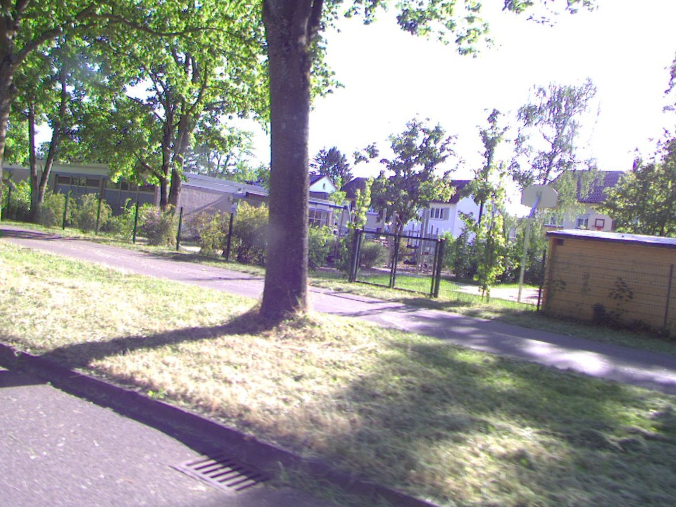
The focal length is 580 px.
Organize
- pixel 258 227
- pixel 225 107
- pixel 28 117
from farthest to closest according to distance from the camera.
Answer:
pixel 28 117 > pixel 225 107 > pixel 258 227

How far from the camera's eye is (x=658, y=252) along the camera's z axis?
12452mm

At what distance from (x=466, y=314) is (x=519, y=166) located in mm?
25002

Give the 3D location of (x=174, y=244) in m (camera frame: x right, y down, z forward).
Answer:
(-6.48, -0.35, 22.83)

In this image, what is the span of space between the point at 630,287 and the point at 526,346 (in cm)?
504

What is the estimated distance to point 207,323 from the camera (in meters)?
7.19

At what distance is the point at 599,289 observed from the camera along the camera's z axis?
515 inches

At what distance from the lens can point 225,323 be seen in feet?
24.0

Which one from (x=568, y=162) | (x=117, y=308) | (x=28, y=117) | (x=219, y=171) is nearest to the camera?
(x=117, y=308)

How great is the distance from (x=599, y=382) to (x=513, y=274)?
21.1 metres

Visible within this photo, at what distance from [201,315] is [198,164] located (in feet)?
220

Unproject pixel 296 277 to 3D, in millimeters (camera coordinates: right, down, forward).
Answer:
(-529, 293, 7303)

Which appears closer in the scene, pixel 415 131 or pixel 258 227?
pixel 258 227

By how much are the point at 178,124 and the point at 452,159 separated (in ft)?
70.8

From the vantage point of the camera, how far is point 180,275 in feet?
44.2

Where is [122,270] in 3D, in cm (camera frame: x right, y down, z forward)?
(-466, 35, 1243)

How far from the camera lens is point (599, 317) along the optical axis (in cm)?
1237

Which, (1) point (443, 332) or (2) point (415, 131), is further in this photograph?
(2) point (415, 131)

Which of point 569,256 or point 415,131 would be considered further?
point 415,131

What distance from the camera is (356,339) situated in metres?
6.92

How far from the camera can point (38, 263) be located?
12.2 metres

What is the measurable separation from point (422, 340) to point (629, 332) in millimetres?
6460

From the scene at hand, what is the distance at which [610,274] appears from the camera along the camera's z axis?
12948mm
